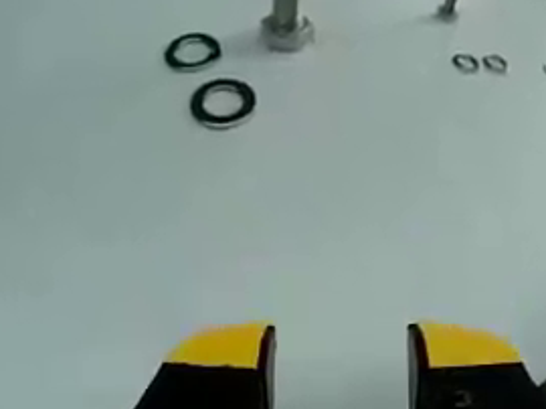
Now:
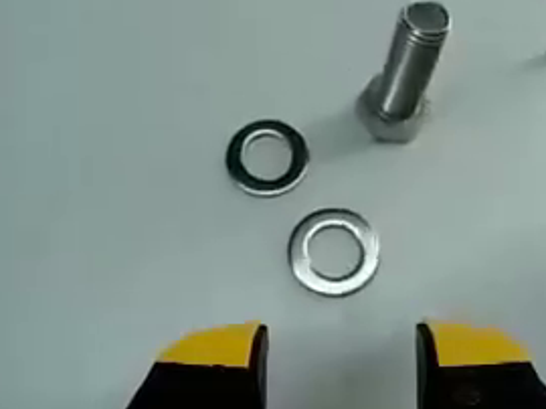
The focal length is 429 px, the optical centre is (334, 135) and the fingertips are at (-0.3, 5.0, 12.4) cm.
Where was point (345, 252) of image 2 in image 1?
[231, 103]
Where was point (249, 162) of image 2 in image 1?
[179, 55]
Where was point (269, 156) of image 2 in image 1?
[193, 52]
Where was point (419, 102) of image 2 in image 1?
[299, 14]
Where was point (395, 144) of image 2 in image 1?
[287, 52]
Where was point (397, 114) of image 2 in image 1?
[284, 25]
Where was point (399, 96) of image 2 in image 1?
[279, 4]
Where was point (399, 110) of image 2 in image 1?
[284, 20]
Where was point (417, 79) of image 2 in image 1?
out of view
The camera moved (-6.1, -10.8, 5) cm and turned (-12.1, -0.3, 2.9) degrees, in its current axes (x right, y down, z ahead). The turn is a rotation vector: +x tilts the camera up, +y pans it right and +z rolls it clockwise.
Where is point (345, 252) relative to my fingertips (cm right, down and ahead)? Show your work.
Same point in image 1: (231, 103)
Lens distortion: small
Without the rotation = (231, 103) rotated by (12.1, 0.3, -2.9) degrees = (226, 15)
Disparity in y = 15 - 252 = -237 px
Pixels from centre = 15 - 135 = -120 px
Depth = (focal length · move down - pixels from centre · move ahead) / disparity = (429 · (-10.8) - (-120) · 5) / (-237) = (-4633.2 - (-600)) / (-237) = -4033.2 / (-237) = 17.0 cm
Right of the camera = (x - centre x) · depth / focal length = (345 - 334) · 17.0 / 429 = 0.4 cm
Down from the camera = (y - centre y) · depth / focal length = (252 - 135) · 17.0 / 429 = 4.6 cm
From the fingertips = (right, down, depth) - fingertips = (0.4, 4.6, 17.0) - (-0.3, 5.0, 12.4) = (0.7, -0.4, 4.6) cm
Between the fingers? no
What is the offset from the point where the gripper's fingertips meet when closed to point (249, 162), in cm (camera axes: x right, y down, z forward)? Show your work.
Same point in image 1: (179, 55)
Lens distortion: small
Without the rotation = (179, 55) rotated by (12.1, 0.3, -2.9) degrees = (165, -35)
Disparity in y = -35 - 162 = -197 px
Pixels from centre = -35 - 135 = -170 px
Depth = (focal length · move down - pixels from centre · move ahead) / disparity = (429 · (-10.8) - (-170) · 5) / (-197) = (-4633.2 - (-850)) / (-197) = -3783.2 / (-197) = 19.2 cm
Right of the camera = (x - centre x) · depth / focal length = (249 - 334) · 19.2 / 429 = -3.8 cm
Down from the camera = (y - centre y) · depth / focal length = (162 - 135) · 19.2 / 429 = 1.2 cm
From the fingertips = (right, down, depth) - fingertips = (-3.8, 1.2, 19.2) - (-0.3, 5.0, 12.4) = (-3.5, -3.8, 6.8) cm
Between the fingers? no
